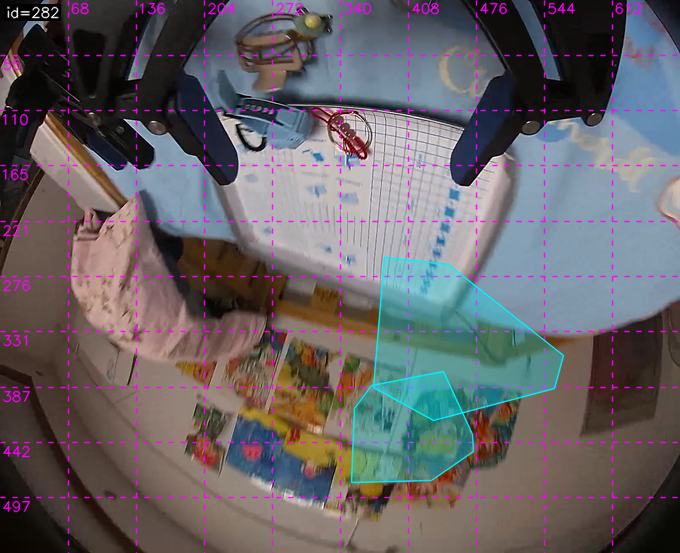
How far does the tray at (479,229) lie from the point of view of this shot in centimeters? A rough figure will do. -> 24 cm
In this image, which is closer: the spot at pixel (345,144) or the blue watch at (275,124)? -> the blue watch at (275,124)
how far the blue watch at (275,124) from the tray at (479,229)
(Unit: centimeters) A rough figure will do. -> 22 cm
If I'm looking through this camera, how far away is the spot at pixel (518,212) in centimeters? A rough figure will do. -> 20 cm
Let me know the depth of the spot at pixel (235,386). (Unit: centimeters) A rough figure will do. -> 105 cm
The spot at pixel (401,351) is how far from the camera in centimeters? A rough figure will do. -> 103 cm
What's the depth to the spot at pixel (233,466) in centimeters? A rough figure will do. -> 86 cm
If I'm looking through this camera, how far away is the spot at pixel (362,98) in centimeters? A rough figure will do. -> 20 cm
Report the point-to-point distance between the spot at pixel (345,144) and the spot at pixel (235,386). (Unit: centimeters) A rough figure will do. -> 119 cm
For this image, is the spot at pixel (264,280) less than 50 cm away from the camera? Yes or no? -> no
